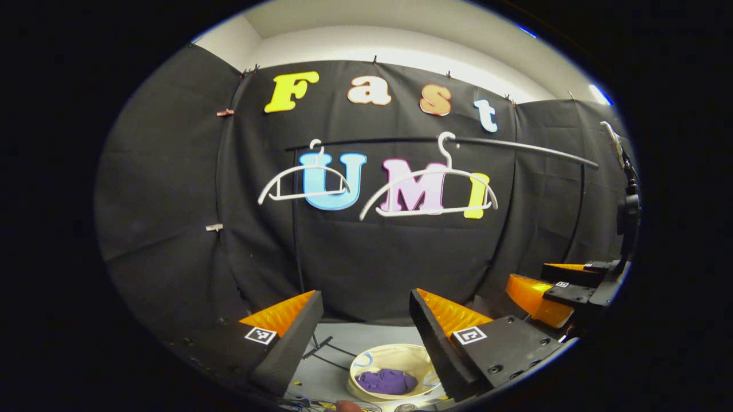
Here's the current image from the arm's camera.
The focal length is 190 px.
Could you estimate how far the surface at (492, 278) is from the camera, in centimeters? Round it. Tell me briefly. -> Roughly 100 centimeters.
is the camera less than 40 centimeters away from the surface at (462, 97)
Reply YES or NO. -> NO
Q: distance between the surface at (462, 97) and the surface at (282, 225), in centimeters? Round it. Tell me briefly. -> About 138 centimeters.
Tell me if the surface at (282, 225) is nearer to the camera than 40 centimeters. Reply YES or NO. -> NO
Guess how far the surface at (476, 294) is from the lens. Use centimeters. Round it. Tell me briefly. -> Depth: 109 centimeters.
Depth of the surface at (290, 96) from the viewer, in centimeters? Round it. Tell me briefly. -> 74 centimeters from the camera.
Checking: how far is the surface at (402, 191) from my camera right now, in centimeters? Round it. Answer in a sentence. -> I'd say 90 centimeters.
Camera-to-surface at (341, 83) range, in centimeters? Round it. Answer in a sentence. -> It's about 77 centimeters away.
